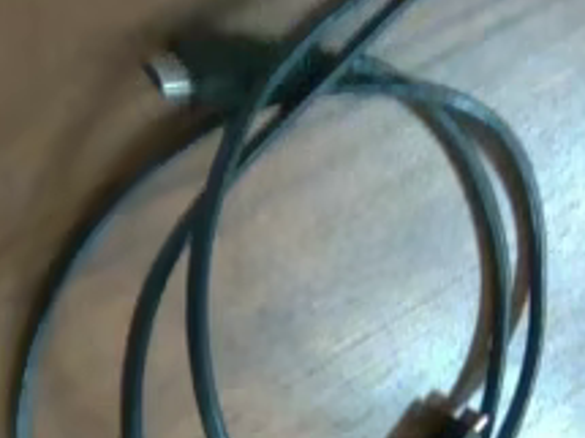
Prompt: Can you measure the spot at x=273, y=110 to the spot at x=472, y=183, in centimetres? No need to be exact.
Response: approximately 8cm

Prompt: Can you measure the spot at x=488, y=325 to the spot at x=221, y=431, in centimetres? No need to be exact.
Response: approximately 11cm

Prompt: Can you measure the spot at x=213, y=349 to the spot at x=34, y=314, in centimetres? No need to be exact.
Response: approximately 5cm

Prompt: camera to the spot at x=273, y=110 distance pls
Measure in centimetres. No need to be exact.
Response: approximately 26cm

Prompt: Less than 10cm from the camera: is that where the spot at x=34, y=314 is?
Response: no

